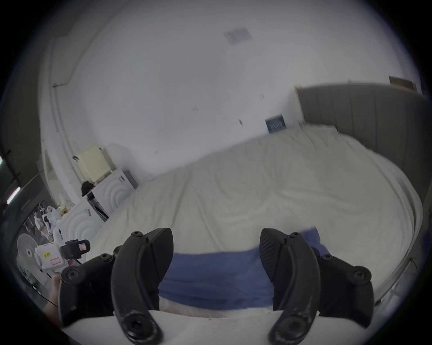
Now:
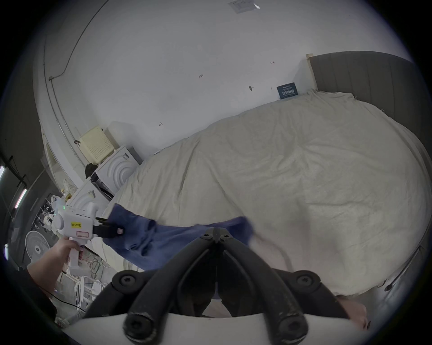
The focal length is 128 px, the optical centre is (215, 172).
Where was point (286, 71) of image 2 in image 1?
[275, 104]
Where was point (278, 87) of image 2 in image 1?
[266, 120]
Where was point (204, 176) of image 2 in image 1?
[193, 213]
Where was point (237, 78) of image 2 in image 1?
[229, 112]
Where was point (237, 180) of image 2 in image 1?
[220, 220]
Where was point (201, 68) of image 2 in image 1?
[196, 101]
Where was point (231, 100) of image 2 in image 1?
[222, 134]
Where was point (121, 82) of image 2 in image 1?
[120, 106]
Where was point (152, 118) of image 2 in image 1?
[148, 145]
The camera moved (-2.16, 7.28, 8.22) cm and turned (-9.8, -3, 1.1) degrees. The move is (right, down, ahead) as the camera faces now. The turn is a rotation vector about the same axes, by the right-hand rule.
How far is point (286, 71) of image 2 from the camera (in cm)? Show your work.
Match in image 1: (275, 104)
Lens distortion: too large to triangulate
Depth ≈ 74.2 cm
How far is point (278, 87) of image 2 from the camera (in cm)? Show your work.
Match in image 1: (266, 120)
Lens distortion: too large to triangulate
Depth ≈ 85.4 cm
